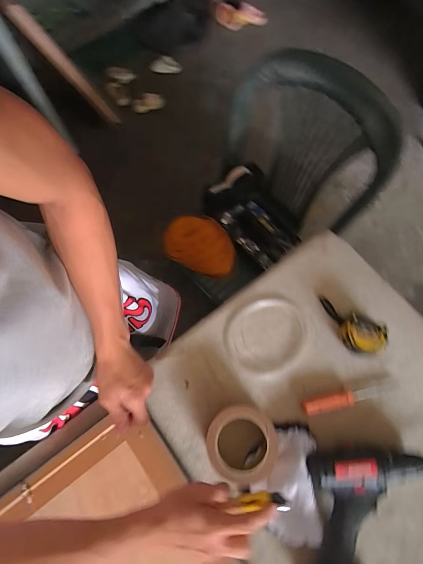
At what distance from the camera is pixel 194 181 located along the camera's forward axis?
172.9cm

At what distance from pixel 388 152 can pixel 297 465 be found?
66.8 cm

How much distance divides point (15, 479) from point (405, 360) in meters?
0.695

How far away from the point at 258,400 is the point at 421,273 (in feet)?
4.373

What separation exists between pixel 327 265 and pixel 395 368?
0.222 m

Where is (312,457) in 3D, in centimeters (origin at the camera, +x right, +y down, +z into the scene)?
(16.3, 28.3, 47.9)

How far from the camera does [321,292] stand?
0.575m

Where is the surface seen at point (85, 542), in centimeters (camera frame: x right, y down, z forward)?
(-13.4, 27.6, 31.4)

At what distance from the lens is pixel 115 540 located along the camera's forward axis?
31.9 cm

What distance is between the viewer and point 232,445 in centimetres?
49.9

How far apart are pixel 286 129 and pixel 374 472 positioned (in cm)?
83.6

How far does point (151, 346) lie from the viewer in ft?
1.991

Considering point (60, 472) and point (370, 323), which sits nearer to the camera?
point (60, 472)

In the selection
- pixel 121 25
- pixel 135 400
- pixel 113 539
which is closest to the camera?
pixel 113 539

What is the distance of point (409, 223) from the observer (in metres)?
1.454

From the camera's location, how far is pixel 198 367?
537 mm

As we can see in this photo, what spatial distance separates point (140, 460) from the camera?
1.561 feet

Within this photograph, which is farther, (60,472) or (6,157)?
(60,472)

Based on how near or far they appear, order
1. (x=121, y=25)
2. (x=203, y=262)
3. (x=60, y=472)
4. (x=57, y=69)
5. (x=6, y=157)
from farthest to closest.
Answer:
1. (x=121, y=25)
2. (x=57, y=69)
3. (x=203, y=262)
4. (x=60, y=472)
5. (x=6, y=157)

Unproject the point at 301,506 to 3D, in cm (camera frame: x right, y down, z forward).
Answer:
(13.4, 33.3, 44.0)

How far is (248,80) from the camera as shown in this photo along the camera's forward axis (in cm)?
77.6

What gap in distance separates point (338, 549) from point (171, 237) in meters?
0.816

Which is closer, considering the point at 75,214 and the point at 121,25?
the point at 75,214
